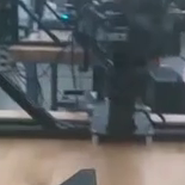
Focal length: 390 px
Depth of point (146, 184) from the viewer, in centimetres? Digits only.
60.1
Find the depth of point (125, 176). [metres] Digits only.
0.634
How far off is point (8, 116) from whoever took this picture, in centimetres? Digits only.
83.7
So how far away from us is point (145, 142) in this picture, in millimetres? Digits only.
782
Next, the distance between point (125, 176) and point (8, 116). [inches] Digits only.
12.5
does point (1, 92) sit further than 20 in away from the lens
yes
